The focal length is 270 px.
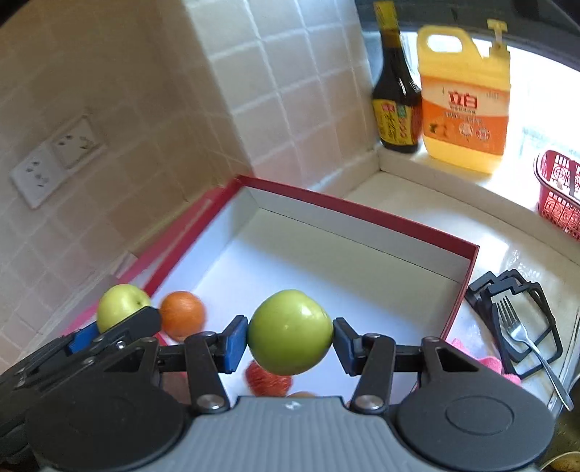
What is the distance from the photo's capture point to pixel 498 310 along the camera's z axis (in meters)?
0.233

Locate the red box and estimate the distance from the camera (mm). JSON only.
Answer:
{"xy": [363, 214], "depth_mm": 252}

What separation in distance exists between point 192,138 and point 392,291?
42.8 centimetres

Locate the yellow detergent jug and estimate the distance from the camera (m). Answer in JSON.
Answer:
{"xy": [464, 98], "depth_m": 0.274}

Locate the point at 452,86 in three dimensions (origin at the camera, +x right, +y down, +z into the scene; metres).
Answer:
(0.226, -0.240, 0.276)

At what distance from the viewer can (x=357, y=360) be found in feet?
0.317

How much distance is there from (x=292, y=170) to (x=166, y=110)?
0.257m

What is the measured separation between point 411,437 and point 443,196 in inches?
17.44

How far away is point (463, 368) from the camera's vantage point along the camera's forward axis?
0.067 metres

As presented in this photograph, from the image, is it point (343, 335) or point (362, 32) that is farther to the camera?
point (362, 32)

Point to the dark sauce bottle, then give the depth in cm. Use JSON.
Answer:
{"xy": [397, 94], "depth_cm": 35.3}

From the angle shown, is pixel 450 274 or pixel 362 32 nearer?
pixel 450 274

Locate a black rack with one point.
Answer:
[544,320]

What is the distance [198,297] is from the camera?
34.2cm

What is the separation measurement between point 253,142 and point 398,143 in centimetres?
25.9

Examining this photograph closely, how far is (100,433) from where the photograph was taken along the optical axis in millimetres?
37

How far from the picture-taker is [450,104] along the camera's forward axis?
0.977 feet

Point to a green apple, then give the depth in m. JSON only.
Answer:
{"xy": [290, 332], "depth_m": 0.116}

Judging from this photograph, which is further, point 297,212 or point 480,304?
point 297,212

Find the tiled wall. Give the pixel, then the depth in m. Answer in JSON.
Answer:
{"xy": [127, 90], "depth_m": 0.325}

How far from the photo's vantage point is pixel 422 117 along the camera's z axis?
1.221 ft

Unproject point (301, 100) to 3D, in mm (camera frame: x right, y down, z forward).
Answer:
(13, -217, 331)

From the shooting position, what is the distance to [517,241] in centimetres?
29.8
